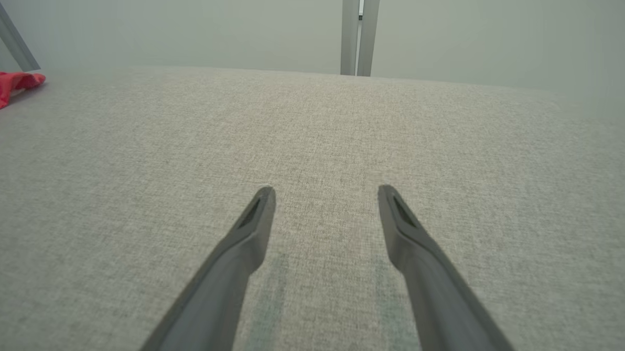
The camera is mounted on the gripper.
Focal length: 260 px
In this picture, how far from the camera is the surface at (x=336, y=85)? approximately 29.6 cm
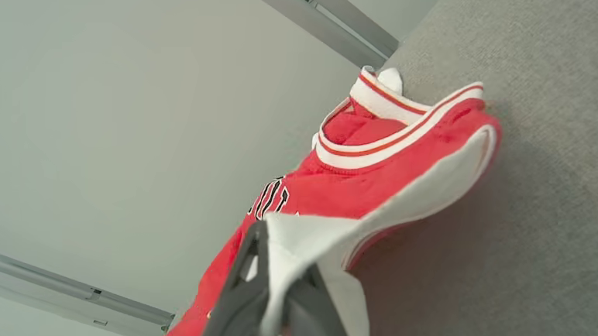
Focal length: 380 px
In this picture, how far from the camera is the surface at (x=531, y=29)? approximately 25.8 cm
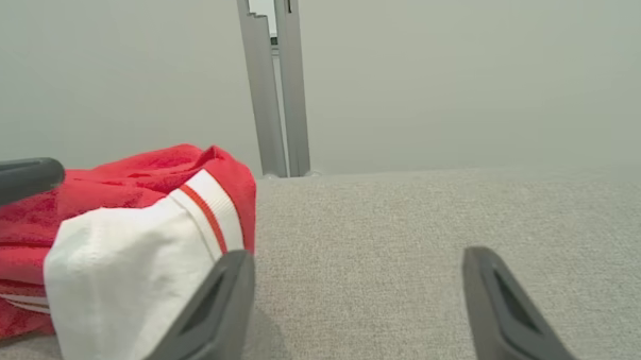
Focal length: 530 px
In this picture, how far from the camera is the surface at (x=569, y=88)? approximately 73.3 cm
